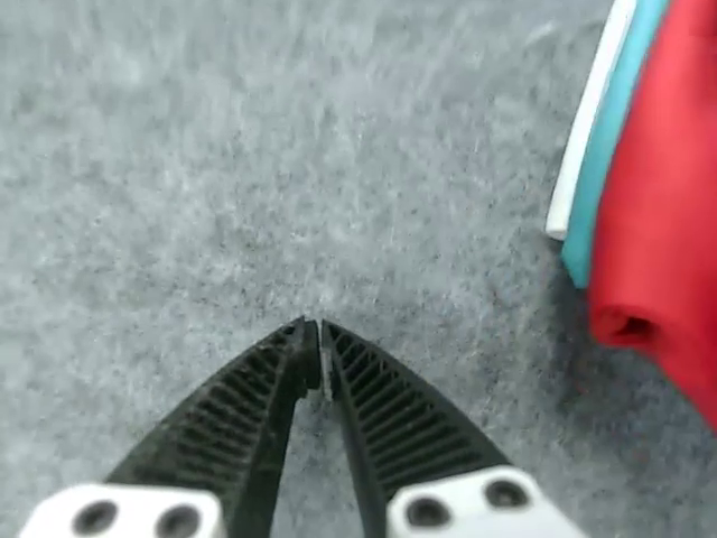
hey which is further back, the point at (288,114) or the point at (688,244) the point at (288,114)
Which is nearer in depth, the point at (57,43) or the red shirt at (661,214)? the red shirt at (661,214)
Quick one: depth of the point at (240,381)? 104 millimetres
